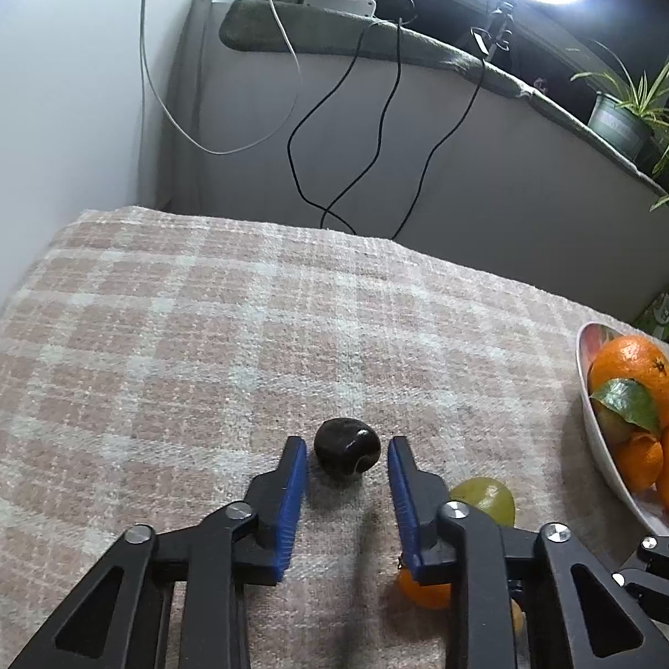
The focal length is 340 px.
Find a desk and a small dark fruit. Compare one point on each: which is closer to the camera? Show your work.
Desk: pixel (160, 334), depth ≈ 14.2 cm
Small dark fruit: pixel (346, 454), depth ≈ 11.7 cm
Compare the depths: 11.7 < 14.2
Answer: small dark fruit
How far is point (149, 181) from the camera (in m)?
0.340
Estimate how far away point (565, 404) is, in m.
0.191
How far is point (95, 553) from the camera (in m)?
0.079
